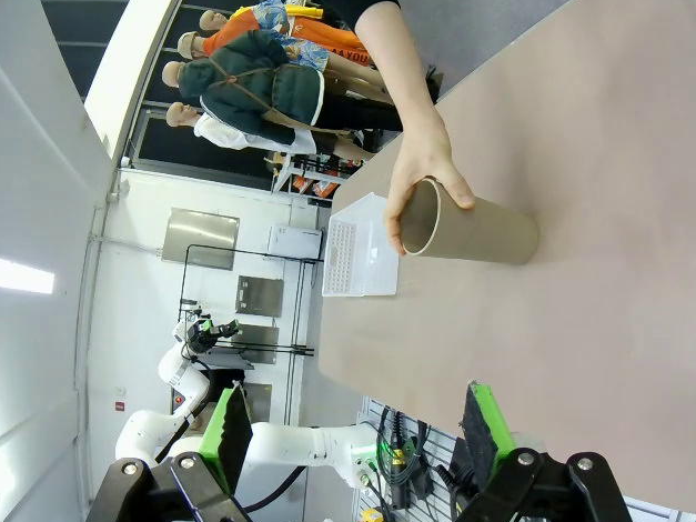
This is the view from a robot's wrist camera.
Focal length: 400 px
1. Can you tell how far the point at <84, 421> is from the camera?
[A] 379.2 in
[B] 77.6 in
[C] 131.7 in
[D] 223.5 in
C
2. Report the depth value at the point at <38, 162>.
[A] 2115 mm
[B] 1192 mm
A
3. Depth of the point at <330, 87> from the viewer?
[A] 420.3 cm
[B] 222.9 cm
B
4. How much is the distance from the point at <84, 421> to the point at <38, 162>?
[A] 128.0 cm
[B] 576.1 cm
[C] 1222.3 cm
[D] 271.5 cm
D
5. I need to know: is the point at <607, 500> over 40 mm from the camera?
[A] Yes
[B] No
A
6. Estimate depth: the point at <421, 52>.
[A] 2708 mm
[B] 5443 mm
A
